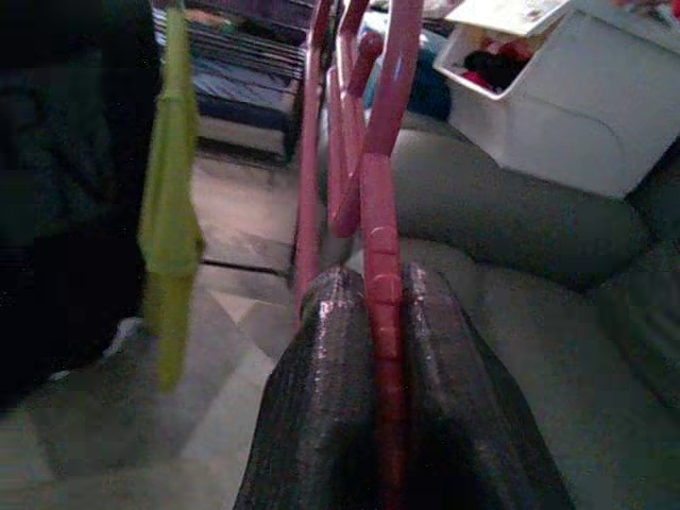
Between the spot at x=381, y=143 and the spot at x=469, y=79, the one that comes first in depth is the spot at x=381, y=143.
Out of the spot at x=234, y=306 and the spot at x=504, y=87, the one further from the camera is the spot at x=234, y=306.
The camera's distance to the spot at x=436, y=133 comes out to 32.8 inches.
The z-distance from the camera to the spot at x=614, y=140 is 29.7 inches.
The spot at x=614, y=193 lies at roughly 33.0 inches from the camera.
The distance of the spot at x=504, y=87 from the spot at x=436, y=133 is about 6.7 inches.
